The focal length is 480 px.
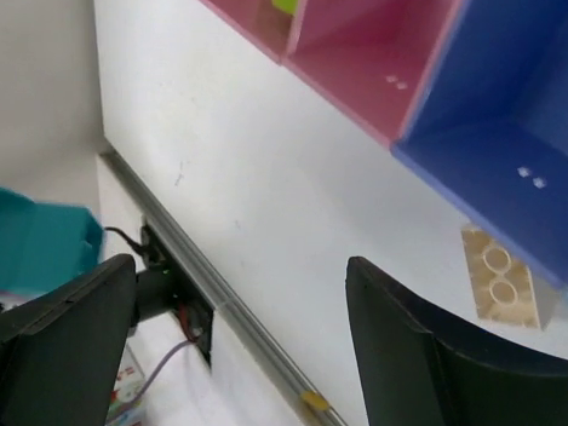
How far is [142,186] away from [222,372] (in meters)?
0.282

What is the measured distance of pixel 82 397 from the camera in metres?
0.103

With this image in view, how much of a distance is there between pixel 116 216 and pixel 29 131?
0.182 metres

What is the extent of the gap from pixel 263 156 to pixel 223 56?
0.307 feet

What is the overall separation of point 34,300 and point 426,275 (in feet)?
0.755

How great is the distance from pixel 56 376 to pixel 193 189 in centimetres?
43.7

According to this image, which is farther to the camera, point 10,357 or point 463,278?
point 463,278

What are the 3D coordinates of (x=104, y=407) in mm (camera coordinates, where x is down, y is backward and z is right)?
(49, -117, -45)

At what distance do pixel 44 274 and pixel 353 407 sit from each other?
0.295 meters

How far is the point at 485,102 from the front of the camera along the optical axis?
0.197 m

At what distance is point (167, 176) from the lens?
568 millimetres

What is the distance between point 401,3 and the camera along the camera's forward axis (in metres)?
0.239

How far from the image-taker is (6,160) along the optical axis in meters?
0.689

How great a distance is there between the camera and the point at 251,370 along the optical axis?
499 millimetres

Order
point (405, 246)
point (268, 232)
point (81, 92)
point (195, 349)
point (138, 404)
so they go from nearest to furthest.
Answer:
point (405, 246) < point (268, 232) < point (195, 349) < point (81, 92) < point (138, 404)

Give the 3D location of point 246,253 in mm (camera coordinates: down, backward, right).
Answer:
(39, -456, -36)

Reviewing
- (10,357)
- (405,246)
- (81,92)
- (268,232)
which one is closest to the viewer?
(10,357)

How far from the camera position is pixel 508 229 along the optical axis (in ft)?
0.516

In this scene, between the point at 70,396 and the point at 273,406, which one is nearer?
the point at 70,396

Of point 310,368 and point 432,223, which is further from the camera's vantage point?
point 310,368

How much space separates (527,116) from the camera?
21.0 cm

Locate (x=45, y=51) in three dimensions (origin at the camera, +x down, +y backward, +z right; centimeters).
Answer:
(-22.7, -64.1, -33.5)

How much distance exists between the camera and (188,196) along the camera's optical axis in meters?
0.536
